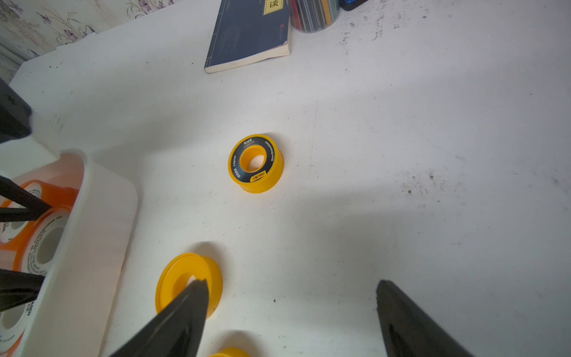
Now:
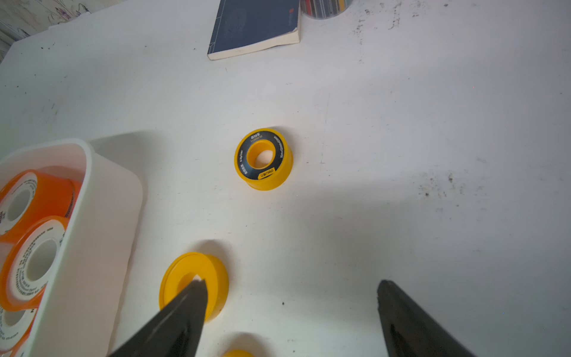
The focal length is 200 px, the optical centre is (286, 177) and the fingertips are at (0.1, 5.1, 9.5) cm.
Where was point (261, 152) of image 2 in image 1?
[253, 156]
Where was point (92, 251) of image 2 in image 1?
[88, 255]
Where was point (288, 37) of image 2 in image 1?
[279, 50]
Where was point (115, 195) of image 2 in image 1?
[111, 202]
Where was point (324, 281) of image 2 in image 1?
[316, 280]
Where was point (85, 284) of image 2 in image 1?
[80, 287]
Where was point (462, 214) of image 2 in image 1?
[444, 210]
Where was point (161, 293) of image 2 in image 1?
[157, 293]
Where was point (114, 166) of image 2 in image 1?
[112, 174]
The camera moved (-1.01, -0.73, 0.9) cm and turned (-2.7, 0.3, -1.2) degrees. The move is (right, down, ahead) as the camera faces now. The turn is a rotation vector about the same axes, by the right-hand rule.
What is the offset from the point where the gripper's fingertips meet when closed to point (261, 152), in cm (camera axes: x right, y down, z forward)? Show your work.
In image 1: (253, 156)
Lens distortion: small
With the camera's turn undone = (253, 156) rotated by (2.7, -0.3, 1.2) degrees = (252, 146)
Parallax in x = 252 - 261 = -9 px, too small to triangulate
Depth ≈ 20.7 cm
Right of the camera ≈ -2.6 cm
Down from the camera ≈ -2.4 cm
Offset = (right, down, depth) - fingertips = (-2.6, -2.4, 20.7) - (0.1, 5.1, 9.5) = (-2.7, -7.5, 11.2) cm
Is that point where the fingertips would close? no
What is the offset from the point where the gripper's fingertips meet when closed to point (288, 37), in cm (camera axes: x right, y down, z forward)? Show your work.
In image 1: (279, 50)
Lens distortion: small
With the camera's turn undone = (279, 50) rotated by (2.7, -0.3, 1.2) degrees = (281, 36)
Parallax in x = 281 - 288 = -7 px, too small to triangulate
Depth ≈ 24.9 cm
Right of the camera ≈ 0.2 cm
Down from the camera ≈ -16.3 cm
Offset = (right, down, depth) - fingertips = (0.2, -16.3, 24.9) - (0.1, 5.1, 9.5) = (0.1, -21.4, 15.4) cm
Is that point where the fingertips would close? no
